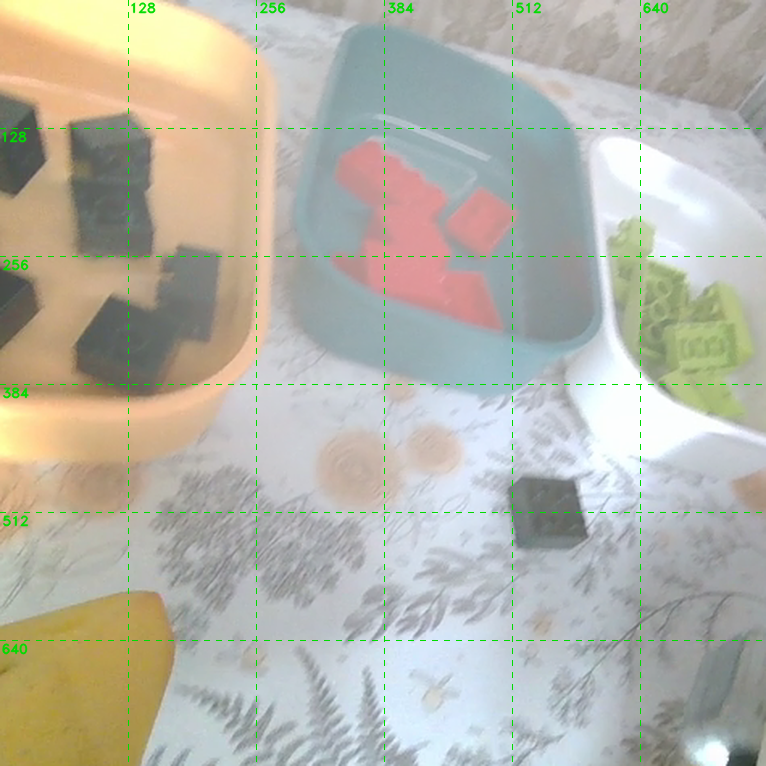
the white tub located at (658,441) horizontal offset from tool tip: 10.1 centimeters right
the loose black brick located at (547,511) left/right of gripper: right
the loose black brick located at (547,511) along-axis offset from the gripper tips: 17.6 centimeters
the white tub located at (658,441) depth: 34.5 centimeters
